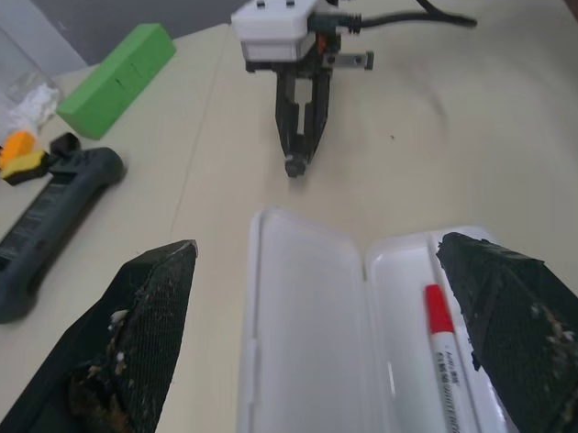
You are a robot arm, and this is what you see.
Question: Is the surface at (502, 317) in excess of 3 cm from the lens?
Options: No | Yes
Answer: Yes

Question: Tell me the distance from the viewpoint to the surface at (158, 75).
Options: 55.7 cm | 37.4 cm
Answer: 55.7 cm

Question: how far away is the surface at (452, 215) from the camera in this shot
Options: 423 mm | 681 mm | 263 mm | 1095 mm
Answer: 263 mm

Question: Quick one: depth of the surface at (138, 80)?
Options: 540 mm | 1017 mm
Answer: 540 mm

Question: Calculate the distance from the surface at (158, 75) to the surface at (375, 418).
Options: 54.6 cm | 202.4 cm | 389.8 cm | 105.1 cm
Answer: 54.6 cm

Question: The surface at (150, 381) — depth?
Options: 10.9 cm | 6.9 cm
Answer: 6.9 cm

